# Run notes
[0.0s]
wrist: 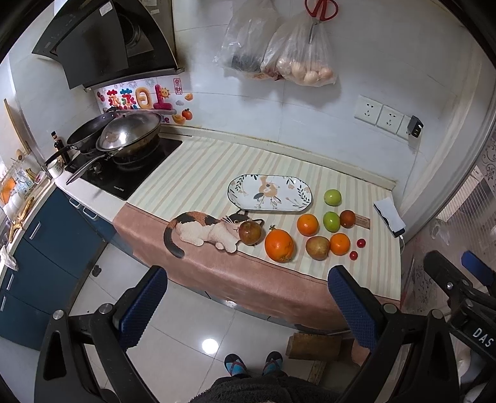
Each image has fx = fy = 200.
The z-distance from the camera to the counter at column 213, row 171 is 74 cm.
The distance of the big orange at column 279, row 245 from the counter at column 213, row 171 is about 41 cm.
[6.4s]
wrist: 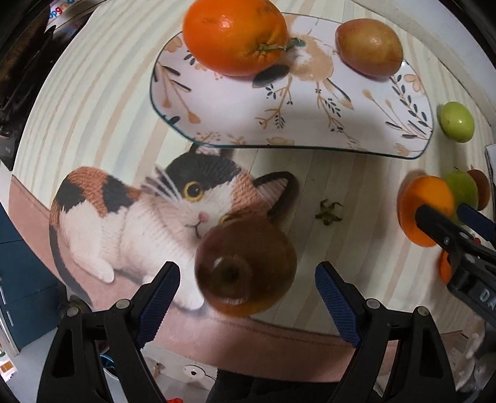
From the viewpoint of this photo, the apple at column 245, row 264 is 10 cm away.
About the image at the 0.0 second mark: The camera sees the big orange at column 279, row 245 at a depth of 47 cm.
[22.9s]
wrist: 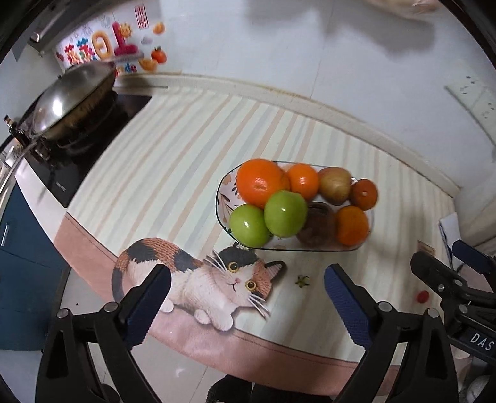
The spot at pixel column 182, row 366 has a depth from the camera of 76 cm.
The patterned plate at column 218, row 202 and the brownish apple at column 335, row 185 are 19 cm apart.
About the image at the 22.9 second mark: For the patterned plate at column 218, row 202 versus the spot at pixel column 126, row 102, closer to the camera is the patterned plate at column 218, row 202.
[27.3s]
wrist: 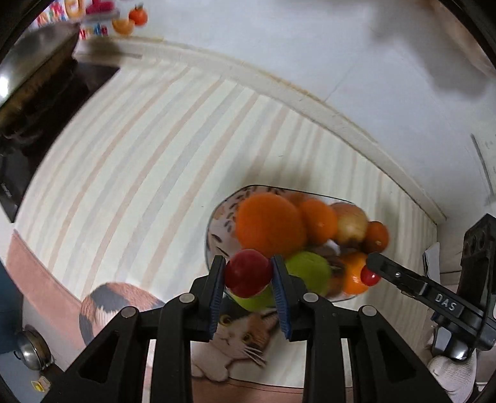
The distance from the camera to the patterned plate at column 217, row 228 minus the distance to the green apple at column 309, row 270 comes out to 7 cm.
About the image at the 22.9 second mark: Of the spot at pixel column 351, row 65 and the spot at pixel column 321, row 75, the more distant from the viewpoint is the spot at pixel column 321, row 75.
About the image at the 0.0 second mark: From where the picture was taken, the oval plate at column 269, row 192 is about 66 cm away.
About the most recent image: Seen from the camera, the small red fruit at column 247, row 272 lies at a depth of 11 cm.
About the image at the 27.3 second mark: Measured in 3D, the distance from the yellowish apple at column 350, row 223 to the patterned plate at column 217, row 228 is 18 cm.
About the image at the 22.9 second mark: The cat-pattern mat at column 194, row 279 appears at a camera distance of 28 cm.
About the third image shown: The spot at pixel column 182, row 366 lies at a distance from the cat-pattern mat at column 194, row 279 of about 97 cm.
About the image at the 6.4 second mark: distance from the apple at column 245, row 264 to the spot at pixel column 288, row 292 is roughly 8 cm
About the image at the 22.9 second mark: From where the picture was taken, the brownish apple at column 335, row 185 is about 29 cm away.
